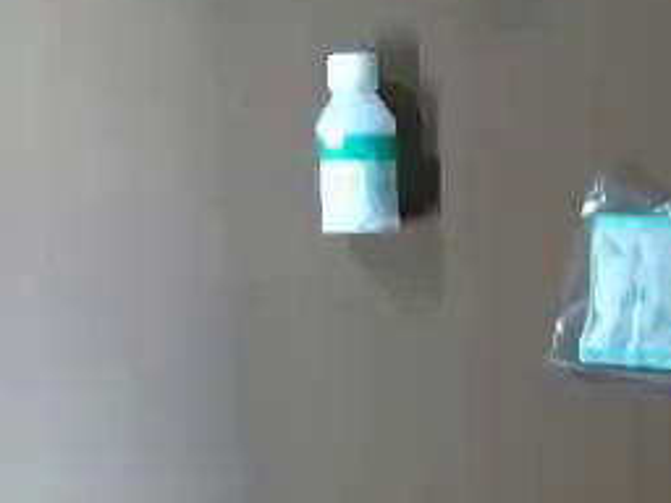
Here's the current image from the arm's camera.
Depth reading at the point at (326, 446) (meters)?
0.629 m

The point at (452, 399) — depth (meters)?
0.615 m

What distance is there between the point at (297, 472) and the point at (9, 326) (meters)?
0.205 m

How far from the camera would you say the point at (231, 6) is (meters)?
0.625 m

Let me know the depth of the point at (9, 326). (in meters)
0.658 m

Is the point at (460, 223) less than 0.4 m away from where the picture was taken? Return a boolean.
false

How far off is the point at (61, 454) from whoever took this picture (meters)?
0.657 m

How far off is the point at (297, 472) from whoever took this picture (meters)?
0.632 m

